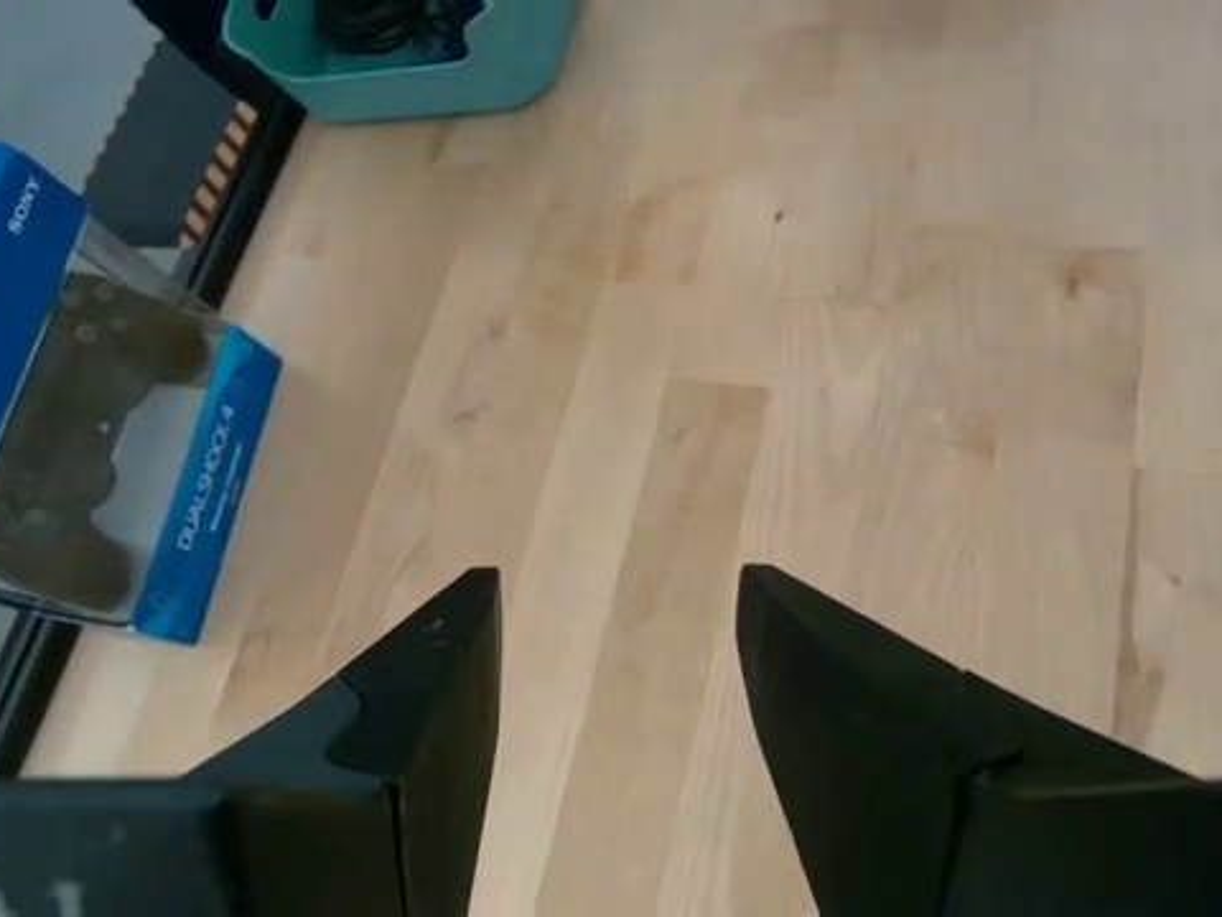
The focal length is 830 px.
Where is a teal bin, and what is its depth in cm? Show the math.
Pixel: (408, 85)
Edges: (250, 61), (561, 61)
Apparent span = 561 − 250 = 311 px
True span ≈ 18.9 cm
Depth = focal length × true span ÷ apparent span = 830 × 18.9 ÷ 311 = 50.4 cm
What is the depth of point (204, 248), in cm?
51.9
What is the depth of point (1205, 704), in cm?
27.4
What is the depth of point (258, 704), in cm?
40.4
